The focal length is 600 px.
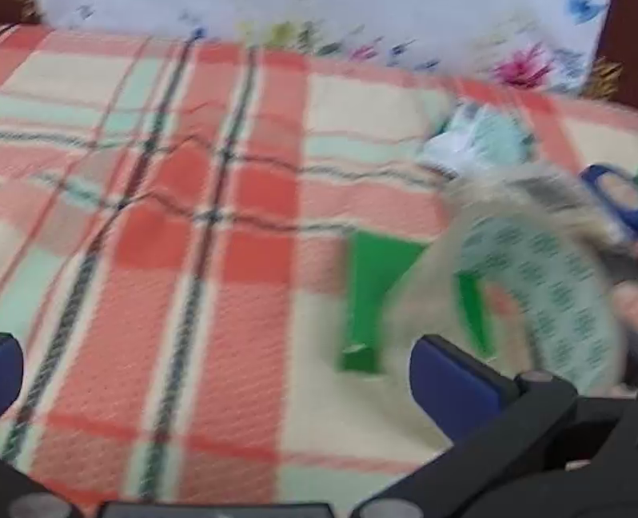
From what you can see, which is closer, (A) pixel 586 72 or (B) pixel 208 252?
(B) pixel 208 252

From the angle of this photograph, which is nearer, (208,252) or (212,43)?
(208,252)

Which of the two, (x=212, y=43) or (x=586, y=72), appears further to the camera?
(x=586, y=72)

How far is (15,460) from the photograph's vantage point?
166 millimetres

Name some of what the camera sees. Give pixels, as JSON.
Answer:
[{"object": "clear roll", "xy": [528, 293]}]

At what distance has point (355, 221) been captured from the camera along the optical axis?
288 mm

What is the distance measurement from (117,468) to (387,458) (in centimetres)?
9.1

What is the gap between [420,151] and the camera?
1.092 ft

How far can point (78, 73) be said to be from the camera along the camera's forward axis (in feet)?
1.138

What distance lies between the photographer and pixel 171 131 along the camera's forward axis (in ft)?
1.016

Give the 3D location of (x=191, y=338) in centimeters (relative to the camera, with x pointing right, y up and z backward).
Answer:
(-4.7, -3.0, -22.1)

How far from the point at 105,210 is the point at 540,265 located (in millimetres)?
191

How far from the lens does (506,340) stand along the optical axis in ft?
0.811

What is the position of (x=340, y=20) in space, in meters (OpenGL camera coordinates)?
(0.020, 0.180, -0.429)

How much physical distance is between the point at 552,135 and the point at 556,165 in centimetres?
10.0

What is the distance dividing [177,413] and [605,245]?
8.59 inches

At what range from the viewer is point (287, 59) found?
1.348 ft

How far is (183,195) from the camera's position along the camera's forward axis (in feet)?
0.900
